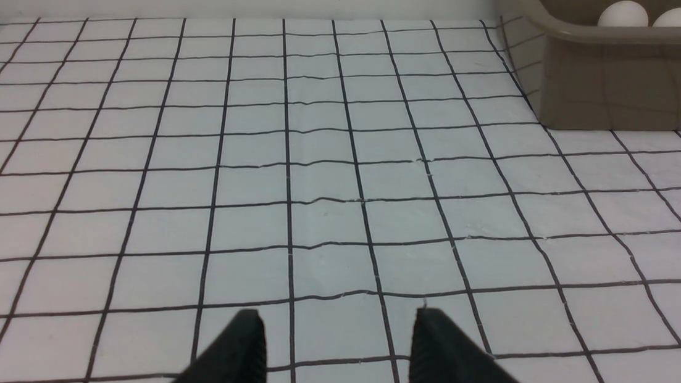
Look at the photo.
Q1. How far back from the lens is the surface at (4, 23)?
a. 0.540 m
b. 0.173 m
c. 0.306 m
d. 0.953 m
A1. a

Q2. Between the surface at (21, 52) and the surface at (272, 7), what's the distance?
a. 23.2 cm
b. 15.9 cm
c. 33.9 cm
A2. a

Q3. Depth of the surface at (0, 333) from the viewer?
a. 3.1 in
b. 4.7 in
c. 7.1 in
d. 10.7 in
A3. d

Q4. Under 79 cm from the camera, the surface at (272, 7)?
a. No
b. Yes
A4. b

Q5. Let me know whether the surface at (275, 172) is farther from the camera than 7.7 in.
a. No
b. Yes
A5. b

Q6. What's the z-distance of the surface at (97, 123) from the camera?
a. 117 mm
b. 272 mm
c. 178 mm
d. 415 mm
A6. d

